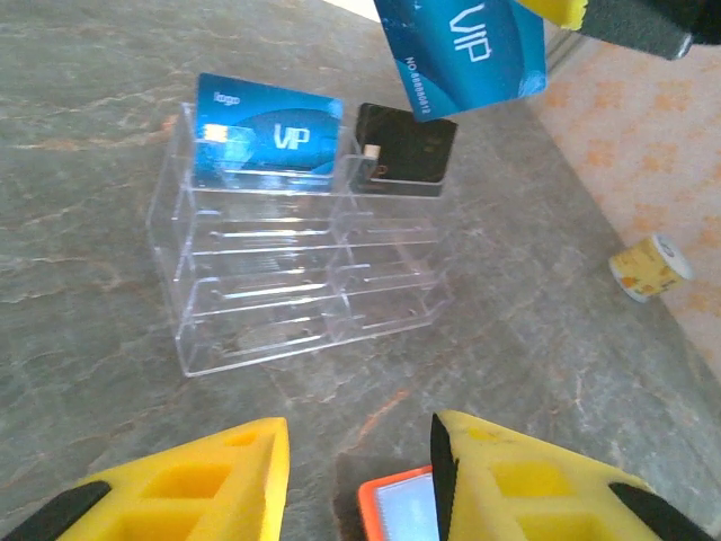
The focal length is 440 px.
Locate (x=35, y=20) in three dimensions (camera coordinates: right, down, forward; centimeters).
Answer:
(-22.8, -17.9, 31.4)

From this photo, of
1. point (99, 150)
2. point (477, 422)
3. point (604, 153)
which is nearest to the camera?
point (477, 422)

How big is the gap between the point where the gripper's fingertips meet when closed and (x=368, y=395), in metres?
0.207

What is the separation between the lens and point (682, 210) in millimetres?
657

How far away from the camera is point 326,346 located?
29.6cm

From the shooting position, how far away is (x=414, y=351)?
1.101ft

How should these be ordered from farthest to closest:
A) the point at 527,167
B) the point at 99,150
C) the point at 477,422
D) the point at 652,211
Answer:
the point at 652,211 > the point at 527,167 > the point at 99,150 > the point at 477,422

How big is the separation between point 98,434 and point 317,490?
0.379ft

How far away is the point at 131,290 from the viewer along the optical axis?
0.249 meters

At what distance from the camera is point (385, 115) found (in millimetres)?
275

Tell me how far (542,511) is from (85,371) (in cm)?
22.4

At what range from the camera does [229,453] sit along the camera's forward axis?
0.074 meters

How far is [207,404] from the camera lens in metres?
0.238

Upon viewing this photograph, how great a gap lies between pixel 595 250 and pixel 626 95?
30.5 cm

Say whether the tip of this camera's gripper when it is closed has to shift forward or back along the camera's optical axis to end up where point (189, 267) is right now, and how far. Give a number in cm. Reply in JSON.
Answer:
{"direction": "forward", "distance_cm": 14.1}

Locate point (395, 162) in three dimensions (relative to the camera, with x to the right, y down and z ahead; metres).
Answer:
(0.027, -0.072, 0.294)

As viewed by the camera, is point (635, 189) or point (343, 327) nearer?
point (343, 327)

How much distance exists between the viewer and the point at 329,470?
0.832 ft

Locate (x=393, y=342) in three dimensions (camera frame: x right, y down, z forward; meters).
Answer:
(0.029, 0.052, 0.330)

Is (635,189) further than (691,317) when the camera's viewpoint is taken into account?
Yes

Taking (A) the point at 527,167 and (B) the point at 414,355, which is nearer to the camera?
(B) the point at 414,355

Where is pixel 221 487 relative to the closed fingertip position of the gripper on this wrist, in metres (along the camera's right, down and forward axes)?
(-0.021, -0.003, -0.029)

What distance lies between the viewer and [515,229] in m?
0.520

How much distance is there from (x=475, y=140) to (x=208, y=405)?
0.496 m

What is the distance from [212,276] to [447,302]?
207mm

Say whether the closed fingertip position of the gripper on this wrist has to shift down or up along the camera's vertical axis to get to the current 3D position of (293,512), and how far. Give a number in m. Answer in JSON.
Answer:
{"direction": "down", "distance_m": 0.091}

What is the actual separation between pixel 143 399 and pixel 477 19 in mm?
224
